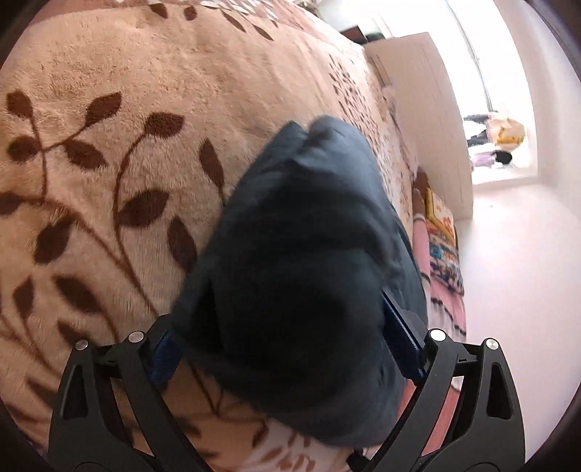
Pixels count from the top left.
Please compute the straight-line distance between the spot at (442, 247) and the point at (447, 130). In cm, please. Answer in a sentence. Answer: Measured in 3D, the distance from the spot at (442, 247) to the point at (447, 130) is 103.4cm.
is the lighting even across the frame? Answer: No, the right side is bright and washed out while the middle is quite dark.
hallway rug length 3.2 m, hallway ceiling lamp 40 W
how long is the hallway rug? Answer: 3.2 m
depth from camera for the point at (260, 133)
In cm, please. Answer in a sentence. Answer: The distance from the camera to the point at (260, 133) is 16.1cm.
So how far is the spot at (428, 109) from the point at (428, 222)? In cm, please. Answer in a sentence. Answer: Going straight from the spot at (428, 109) to the point at (428, 222) covers 92.3cm.
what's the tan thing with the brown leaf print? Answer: a bedspread or blanket
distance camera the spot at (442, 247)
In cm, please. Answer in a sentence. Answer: From the look of it, the spot at (442, 247) is 102.3cm from the camera.
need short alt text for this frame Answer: Gripper over dark crumpled fabric on a leaf-print bed
